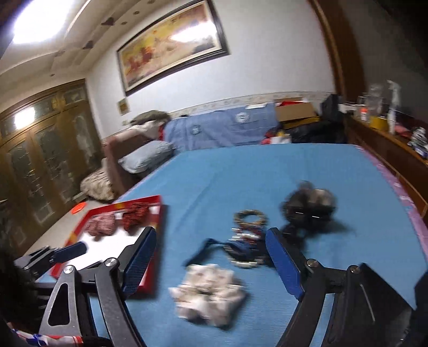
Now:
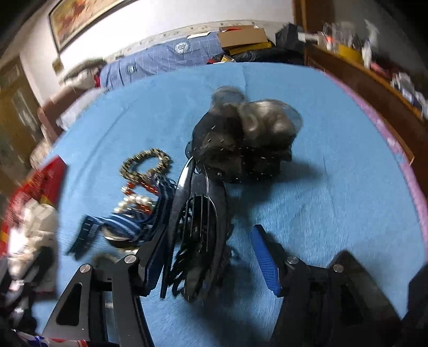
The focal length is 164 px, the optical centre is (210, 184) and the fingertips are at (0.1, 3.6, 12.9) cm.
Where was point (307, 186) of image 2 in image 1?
[341, 235]
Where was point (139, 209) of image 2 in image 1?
[247, 241]
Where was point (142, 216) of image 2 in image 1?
[250, 244]
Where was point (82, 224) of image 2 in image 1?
[206, 244]
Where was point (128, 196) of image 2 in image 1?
[239, 233]
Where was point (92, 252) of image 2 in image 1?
[206, 264]
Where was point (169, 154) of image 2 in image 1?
[265, 214]
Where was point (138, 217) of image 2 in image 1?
[248, 245]
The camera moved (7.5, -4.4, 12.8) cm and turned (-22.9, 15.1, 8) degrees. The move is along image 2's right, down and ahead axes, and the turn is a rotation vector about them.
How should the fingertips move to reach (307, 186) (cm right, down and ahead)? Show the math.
Match in image 1: (341, 235)
Lens distortion: too large to triangulate
Depth by eye ≈ 14.9 cm
Right of the camera ≈ 10.0 cm
Down from the camera ≈ 0.2 cm
From the fingertips = (right, down, depth) − fingertips = (10.0, 0.2, 14.9) − (0.1, 3.6, 12.9) = (9.9, -3.4, 2.0) cm
Between the fingers? no
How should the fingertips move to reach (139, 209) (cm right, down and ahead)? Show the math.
Match in image 1: (247, 241)
Lens distortion: too large to triangulate
Depth by eye ≈ 14.9 cm
Right of the camera ≈ -7.0 cm
Down from the camera ≈ 2.5 cm
From the fingertips = (right, down, depth) − fingertips = (-7.0, 2.5, 14.9) − (0.1, 3.6, 12.9) = (-7.1, -1.1, 2.0) cm
Between the fingers? no
